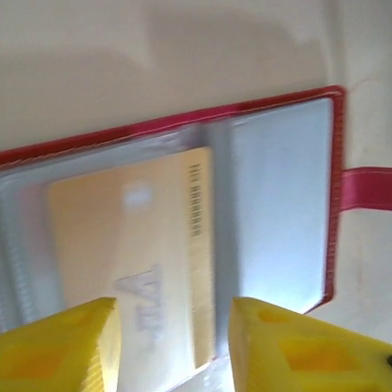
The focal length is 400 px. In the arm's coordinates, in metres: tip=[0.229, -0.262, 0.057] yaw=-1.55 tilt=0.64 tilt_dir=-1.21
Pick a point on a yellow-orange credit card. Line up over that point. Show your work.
Yellow-orange credit card: pixel (136, 241)
Where the gripper would land: (111, 264)
Offset right in the image ≈ 0.008 m
Offset up in the image ≈ 0.005 m
Image right, in the arm's axes = (cos(yaw), sin(yaw)) = (cos(-1.55), sin(-1.55)) = (0.021, -1.000)
Image up, in the arm's axes = (-sin(yaw), cos(yaw)) = (1.000, 0.021)
Move = offset right × image right + offset up × image up = 0.008 × (0.021, -1.000) + 0.005 × (1.000, 0.021) = (0.005, -0.008) m
Goal = tip + move = (0.229, -0.262) + (0.005, -0.008) = (0.234, -0.270) m
Distance to move = √(0.005² + (-0.008)²) = 0.009 m
Lined up already (within 0.02 m)? 0.009 < 0.02, so yes
